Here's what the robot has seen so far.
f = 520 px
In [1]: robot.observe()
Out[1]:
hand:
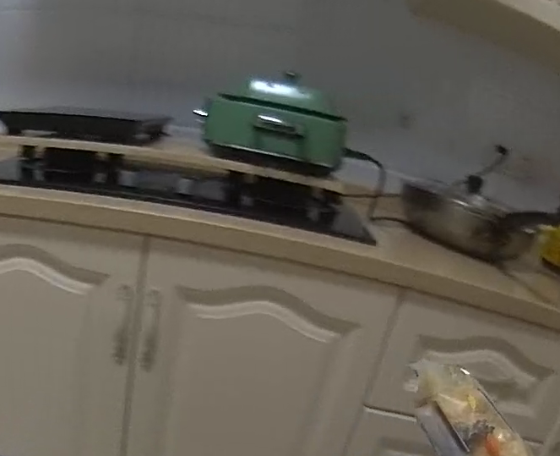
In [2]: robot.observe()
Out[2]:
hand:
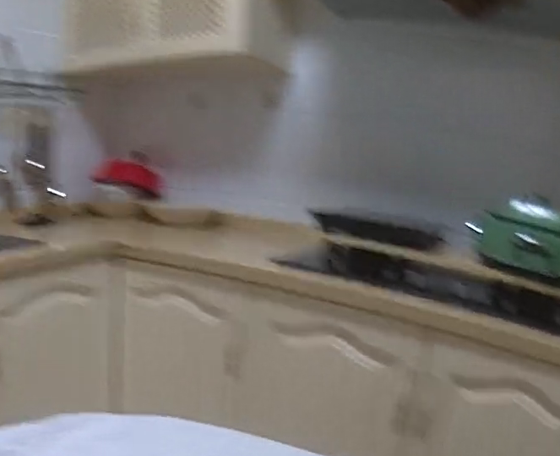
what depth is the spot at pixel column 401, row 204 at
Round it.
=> ~1.7 metres
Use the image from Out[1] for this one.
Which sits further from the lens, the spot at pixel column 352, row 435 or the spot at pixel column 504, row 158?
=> the spot at pixel column 504, row 158
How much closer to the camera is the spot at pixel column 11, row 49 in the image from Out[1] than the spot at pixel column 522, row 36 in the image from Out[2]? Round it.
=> 0.2 metres
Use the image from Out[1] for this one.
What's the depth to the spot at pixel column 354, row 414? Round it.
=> ~0.9 metres
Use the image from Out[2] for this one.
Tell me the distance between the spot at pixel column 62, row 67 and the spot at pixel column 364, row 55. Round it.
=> ~1.1 metres
